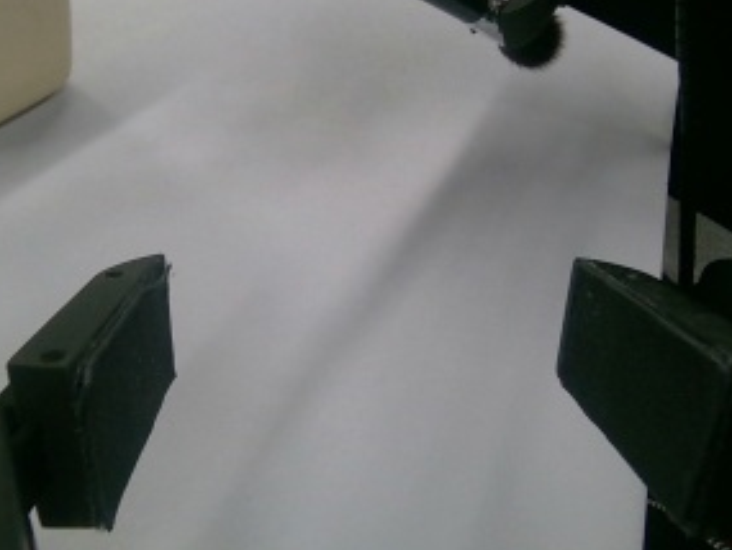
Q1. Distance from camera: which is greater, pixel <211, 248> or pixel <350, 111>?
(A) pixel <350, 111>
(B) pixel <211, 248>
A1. (A)

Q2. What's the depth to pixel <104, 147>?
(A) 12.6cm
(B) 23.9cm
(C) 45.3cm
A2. (B)

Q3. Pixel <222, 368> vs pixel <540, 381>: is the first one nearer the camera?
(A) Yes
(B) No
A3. (A)

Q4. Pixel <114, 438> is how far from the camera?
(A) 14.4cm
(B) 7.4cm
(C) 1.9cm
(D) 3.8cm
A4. (B)

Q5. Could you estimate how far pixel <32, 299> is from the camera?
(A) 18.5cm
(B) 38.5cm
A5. (A)

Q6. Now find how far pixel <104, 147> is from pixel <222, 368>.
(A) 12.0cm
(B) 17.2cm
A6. (A)

